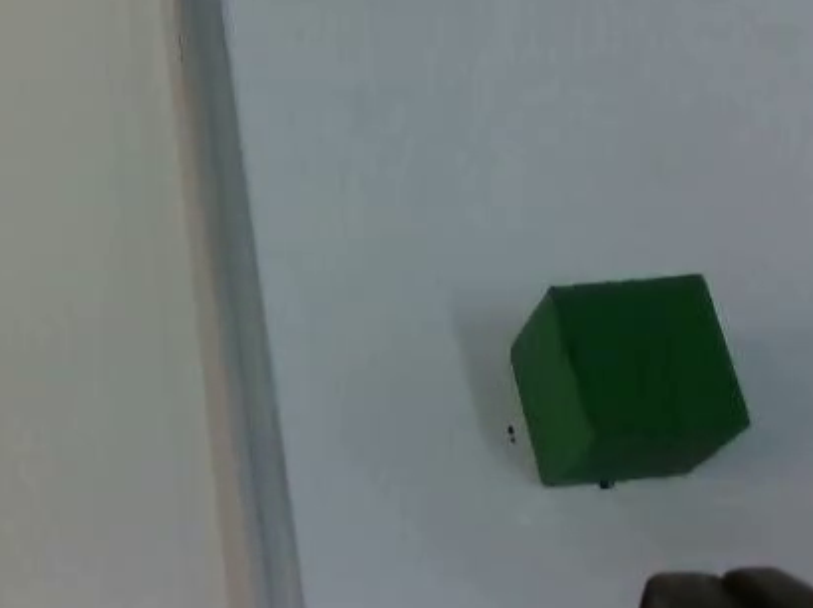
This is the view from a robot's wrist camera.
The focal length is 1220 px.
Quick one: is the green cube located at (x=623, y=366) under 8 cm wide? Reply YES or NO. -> YES
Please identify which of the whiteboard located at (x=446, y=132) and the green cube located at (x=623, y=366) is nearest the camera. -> the green cube
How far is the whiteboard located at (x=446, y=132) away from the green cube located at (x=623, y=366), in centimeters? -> 14.1 cm
